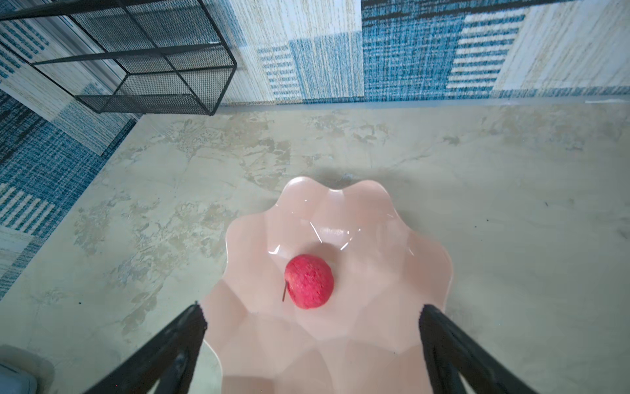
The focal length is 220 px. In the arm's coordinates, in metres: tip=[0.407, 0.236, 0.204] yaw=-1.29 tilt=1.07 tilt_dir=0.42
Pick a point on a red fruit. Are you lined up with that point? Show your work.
Red fruit: at (309, 278)
Where the gripper would land if lowered straight down: (350, 339)
Offset right in the picture ≈ -0.031 m
Offset up in the picture ≈ 0.050 m
Picture right, in the arm's axes = (cos(yaw), sin(yaw)) = (cos(-1.29), sin(-1.29)) = (0.277, -0.961)
Picture up, in the arm's axes = (-sin(yaw), cos(yaw)) = (0.961, 0.277)
Move = offset right × picture right + offset up × picture up = -0.031 × (0.277, -0.961) + 0.050 × (0.961, 0.277) = (0.039, 0.044) m
New position = tip + move = (0.407, 0.236) + (0.039, 0.044) = (0.446, 0.280) m
Distance to move = √(0.039² + 0.044²) = 0.059 m
Lined up (within 0.02 m)? 0.059 ≥ 0.02, so no
